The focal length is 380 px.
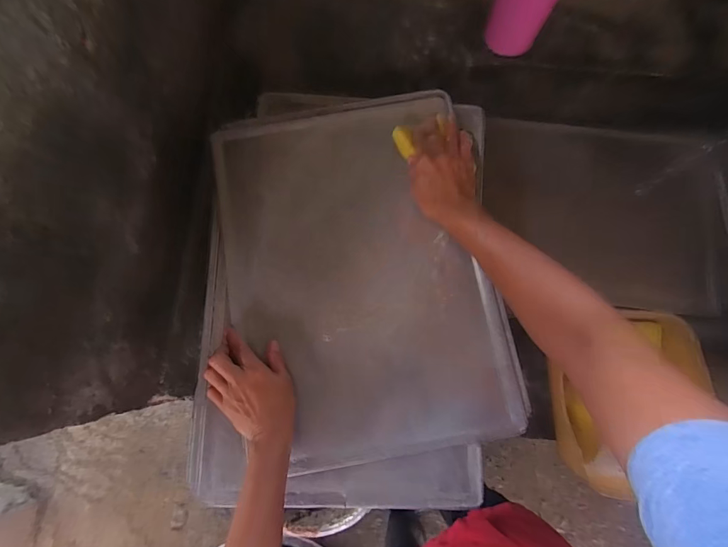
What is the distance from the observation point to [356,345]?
47.7 cm

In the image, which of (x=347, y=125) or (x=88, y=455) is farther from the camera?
(x=88, y=455)

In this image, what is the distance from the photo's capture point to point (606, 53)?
62.1 cm

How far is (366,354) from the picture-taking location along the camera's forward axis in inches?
18.70

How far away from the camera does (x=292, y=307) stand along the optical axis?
487mm

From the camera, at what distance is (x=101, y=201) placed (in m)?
0.374

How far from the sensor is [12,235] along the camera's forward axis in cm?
28.0

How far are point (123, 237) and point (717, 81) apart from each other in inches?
37.03

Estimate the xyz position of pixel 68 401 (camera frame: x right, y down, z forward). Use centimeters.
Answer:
(-27.2, 11.7, 35.4)

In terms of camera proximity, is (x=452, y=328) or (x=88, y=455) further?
(x=88, y=455)

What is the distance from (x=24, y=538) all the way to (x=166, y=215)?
52.43 inches

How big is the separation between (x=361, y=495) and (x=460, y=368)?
18.7 centimetres

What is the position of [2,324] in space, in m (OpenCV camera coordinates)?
(-0.263, 0.037, 0.280)

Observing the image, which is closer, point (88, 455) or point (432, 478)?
point (432, 478)

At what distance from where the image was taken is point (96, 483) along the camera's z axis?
48.73 inches

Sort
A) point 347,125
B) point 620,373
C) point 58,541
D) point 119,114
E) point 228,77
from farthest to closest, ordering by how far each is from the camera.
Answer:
1. point 58,541
2. point 228,77
3. point 347,125
4. point 119,114
5. point 620,373

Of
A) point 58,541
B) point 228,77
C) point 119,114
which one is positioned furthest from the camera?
point 58,541

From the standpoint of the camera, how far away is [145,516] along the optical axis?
1196mm

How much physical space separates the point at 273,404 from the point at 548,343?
11.47 inches

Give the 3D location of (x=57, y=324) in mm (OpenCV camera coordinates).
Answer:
(-264, 44, 331)

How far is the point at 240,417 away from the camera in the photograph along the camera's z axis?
1.417 ft

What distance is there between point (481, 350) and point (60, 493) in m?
1.480

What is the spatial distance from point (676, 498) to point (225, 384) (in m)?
0.401
